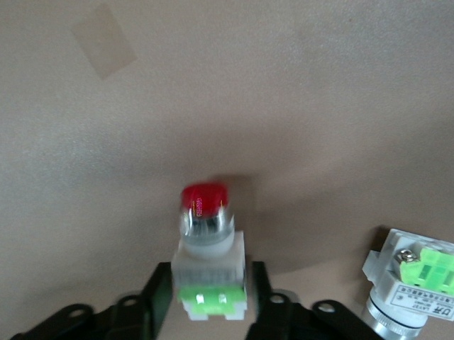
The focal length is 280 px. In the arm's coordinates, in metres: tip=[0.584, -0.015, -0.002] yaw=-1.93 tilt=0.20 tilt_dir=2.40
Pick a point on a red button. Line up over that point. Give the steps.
Red button: at (207, 248)
Going straight down, the gripper lands at: (211, 276)
Gap right in the picture ~ 0.001 m
Gap up in the picture ~ 0.029 m
Picture right, in the arm's axes = (cos(yaw), sin(yaw)) = (cos(-1.93), sin(-1.93)) = (-0.352, -0.936)
Picture up, in the arm's axes = (-sin(yaw), cos(yaw)) = (0.936, -0.352)
Move = gap right * picture right + gap up * picture up = 0.001 * (-0.352, -0.936) + 0.029 * (0.936, -0.352) = (0.027, -0.011) m
New position = tip + move = (0.584, -0.015) + (0.027, -0.011) = (0.611, -0.026) m
Distance to move = sqrt(0.027**2 + (-0.011)**2) = 0.029 m
Lined up already (within 0.02 m)? 0.029 >= 0.02, so no
